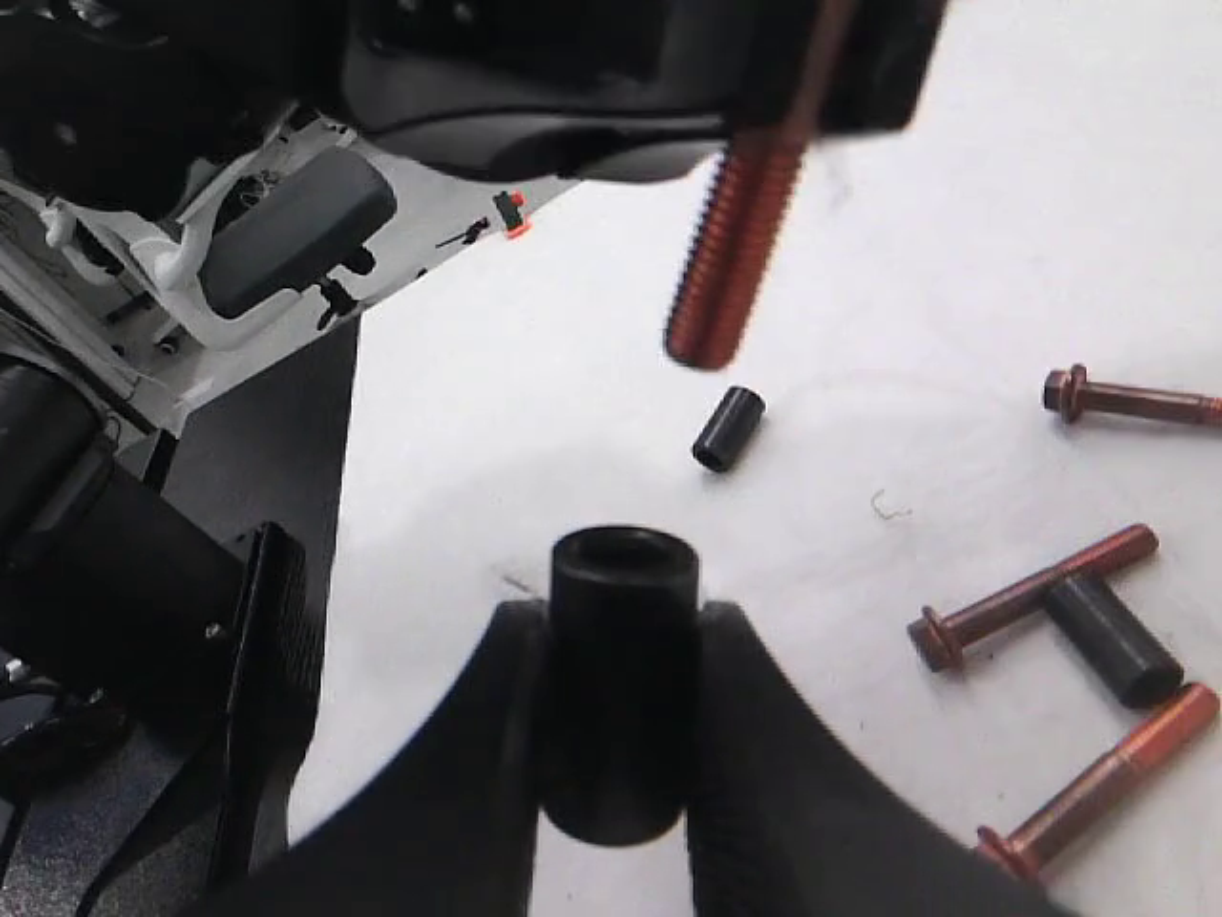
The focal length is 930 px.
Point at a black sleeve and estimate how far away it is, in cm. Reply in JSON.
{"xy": [619, 671], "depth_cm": 10.4}
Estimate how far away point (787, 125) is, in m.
0.093
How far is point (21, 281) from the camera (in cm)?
266.1
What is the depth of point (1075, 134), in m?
0.424
